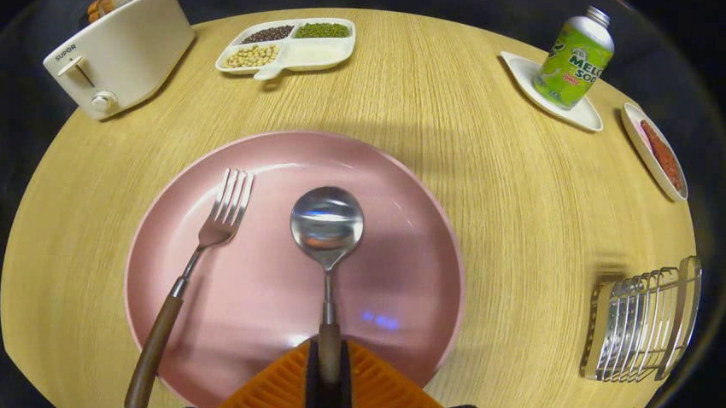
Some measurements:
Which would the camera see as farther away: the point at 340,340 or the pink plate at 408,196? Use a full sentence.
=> Between the point at 340,340 and the pink plate at 408,196, the object deeper in the scene is the pink plate at 408,196.
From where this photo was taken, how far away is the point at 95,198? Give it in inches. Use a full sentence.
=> The point at 95,198 sits 7.2 inches from the camera.
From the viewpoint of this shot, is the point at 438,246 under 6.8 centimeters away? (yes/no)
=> No
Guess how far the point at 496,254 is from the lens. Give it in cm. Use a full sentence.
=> The z-distance from the camera to the point at 496,254 is 17.7 centimeters.
